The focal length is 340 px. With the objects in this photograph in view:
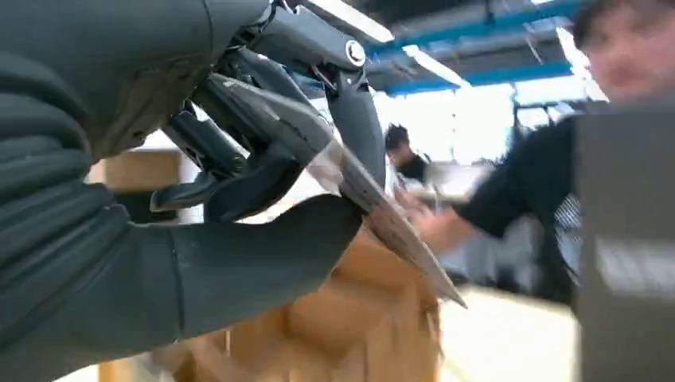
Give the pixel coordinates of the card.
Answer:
(383, 219)

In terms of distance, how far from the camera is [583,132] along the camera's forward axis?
0.18 metres

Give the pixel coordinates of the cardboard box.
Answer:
(350, 327)
